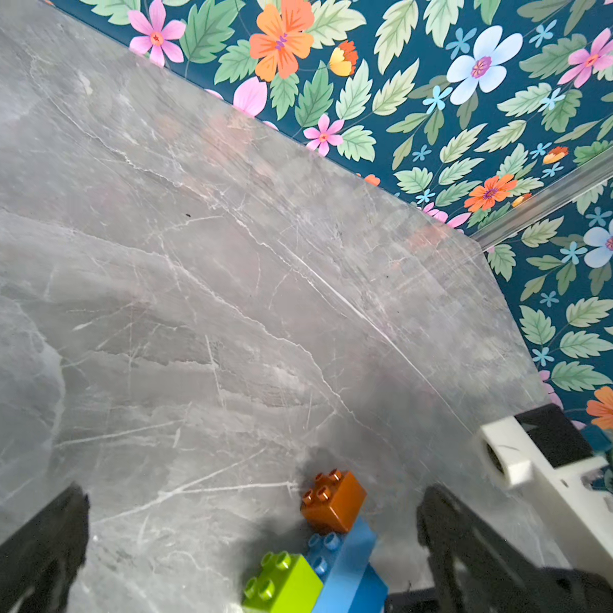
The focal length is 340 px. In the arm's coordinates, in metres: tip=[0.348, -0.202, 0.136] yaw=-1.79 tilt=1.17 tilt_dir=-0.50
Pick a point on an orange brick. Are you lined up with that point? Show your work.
Orange brick: pixel (334, 499)
Spot straight below the gripper: (134, 533)
Error right in the picture ~ 0.112 m
Error up in the picture ~ 0.019 m
Picture right, in the arm's axes = (cos(yaw), sin(yaw)) = (cos(-1.79), sin(-1.79)) = (-0.217, -0.976)
Picture up, in the arm's axes = (-sin(yaw), cos(yaw)) = (0.976, -0.217)
Move = error right * picture right + error up * picture up = 0.112 * (-0.217, -0.976) + 0.019 * (0.976, -0.217) = (-0.006, -0.113) m
Goal = tip + move = (0.348, -0.202) + (-0.006, -0.113) = (0.342, -0.315) m
Distance to move = sqrt((-0.006)**2 + (-0.113)**2) = 0.113 m
Lined up (within 0.02 m)? 0.113 >= 0.02, so no
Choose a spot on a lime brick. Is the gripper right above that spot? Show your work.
Lime brick: pixel (281, 583)
Spot straight below the gripper: (134, 533)
Error right in the picture ~ 0.073 m
Error up in the picture ~ -0.021 m
Picture right, in the arm's axes = (cos(yaw), sin(yaw)) = (cos(-1.79), sin(-1.79)) = (-0.217, -0.976)
Picture up, in the arm's axes = (-sin(yaw), cos(yaw)) = (0.976, -0.217)
Move = error right * picture right + error up * picture up = 0.073 * (-0.217, -0.976) + (-0.021) * (0.976, -0.217) = (-0.036, -0.067) m
Goal = tip + move = (0.348, -0.202) + (-0.036, -0.067) = (0.312, -0.269) m
Distance to move = sqrt((-0.036)**2 + (-0.067)**2) = 0.076 m
Lined up (within 0.02 m)? 0.076 >= 0.02, so no
